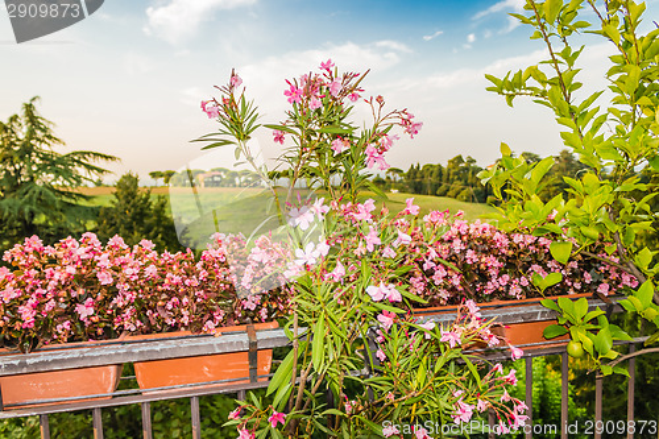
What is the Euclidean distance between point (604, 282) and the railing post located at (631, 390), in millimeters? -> About 392 mm
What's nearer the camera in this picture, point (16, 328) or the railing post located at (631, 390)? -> Point (16, 328)
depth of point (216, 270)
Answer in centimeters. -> About 157.9 cm
